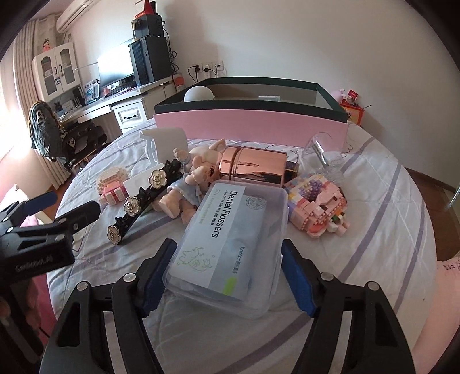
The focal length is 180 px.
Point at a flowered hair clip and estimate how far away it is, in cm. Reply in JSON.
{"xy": [138, 201], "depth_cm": 12.9}
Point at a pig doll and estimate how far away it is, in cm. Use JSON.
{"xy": [187, 184], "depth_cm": 13.5}
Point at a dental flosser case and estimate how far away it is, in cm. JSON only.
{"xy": [227, 244], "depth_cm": 9.5}
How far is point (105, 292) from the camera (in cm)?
6.2
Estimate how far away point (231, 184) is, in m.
0.128
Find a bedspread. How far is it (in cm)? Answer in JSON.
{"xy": [374, 201], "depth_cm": 13.7}
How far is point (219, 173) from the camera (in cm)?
14.5
